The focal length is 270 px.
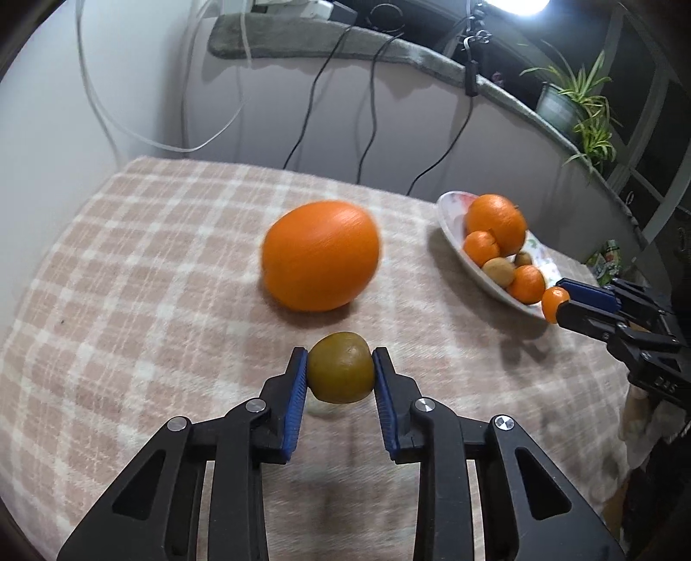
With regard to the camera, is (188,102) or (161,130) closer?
(161,130)

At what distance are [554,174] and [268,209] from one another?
0.61 metres

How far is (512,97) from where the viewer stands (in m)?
0.30

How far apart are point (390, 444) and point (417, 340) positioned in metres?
0.11

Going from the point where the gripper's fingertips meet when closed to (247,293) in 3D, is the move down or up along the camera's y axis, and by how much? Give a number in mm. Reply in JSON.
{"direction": "up", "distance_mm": 30}

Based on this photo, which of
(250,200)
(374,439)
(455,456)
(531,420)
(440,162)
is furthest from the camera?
(440,162)

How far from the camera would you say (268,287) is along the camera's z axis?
0.479 ft

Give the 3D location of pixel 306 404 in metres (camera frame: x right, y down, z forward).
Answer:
(-0.018, 0.061, 0.128)

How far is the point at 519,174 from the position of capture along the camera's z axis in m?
0.43

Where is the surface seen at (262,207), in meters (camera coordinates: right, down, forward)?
(-0.067, -0.068, 0.216)

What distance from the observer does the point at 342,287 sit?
0.471ft

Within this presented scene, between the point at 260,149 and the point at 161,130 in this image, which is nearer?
the point at 161,130

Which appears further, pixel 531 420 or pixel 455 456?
pixel 531 420

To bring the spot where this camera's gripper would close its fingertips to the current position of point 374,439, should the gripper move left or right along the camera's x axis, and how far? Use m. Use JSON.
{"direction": "right", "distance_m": 0.018}

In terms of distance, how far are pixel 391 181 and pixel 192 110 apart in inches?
15.39

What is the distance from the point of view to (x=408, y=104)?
34.7 cm

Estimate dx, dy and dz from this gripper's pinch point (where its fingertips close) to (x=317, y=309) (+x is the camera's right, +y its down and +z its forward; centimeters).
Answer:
(-1.3, -2.2, 1.9)

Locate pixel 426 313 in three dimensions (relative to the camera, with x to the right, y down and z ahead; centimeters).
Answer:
(6.4, 2.0, 19.0)

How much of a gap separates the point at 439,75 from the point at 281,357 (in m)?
0.45

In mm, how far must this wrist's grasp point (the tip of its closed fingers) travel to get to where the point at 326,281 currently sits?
39

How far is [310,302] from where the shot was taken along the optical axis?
144 mm

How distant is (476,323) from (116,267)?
284 millimetres

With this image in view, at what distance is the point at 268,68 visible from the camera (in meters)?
0.29

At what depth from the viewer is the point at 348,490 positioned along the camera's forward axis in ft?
0.33

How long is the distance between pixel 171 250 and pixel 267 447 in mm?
160

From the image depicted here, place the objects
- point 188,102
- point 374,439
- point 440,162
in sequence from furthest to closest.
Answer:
point 440,162 > point 188,102 > point 374,439

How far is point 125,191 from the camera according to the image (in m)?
0.19
